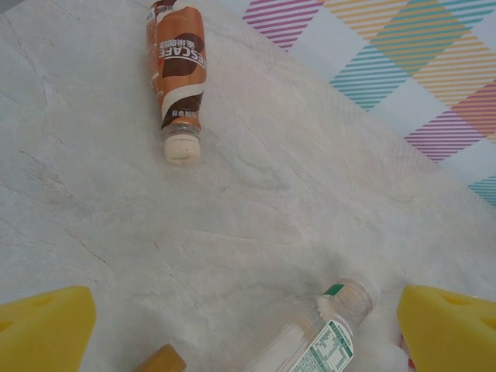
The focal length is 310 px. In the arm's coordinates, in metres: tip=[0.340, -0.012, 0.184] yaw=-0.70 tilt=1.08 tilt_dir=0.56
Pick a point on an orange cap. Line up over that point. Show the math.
Orange cap: pixel (158, 360)
Spot straight below the gripper: (133, 340)
Error right in the picture: about 0.010 m
Error up in the picture: about -0.013 m
Picture right, in the arm's axes = (cos(yaw), sin(yaw)) = (cos(-0.70), sin(-0.70)) = (0.765, -0.644)
Picture up, in the arm's axes = (-sin(yaw), cos(yaw)) = (0.644, 0.765)
Move = error right * picture right + error up * picture up = 0.010 * (0.765, -0.644) + (-0.013) * (0.644, 0.765) = (-0.001, -0.016) m
Goal = tip + move = (0.340, -0.012) + (-0.001, -0.016) = (0.339, -0.028) m
Distance to move = sqrt((-0.001)^2 + (-0.016)^2) = 0.016 m
Lined up before moving (within 0.02 m)? 0.016 < 0.02, so yes
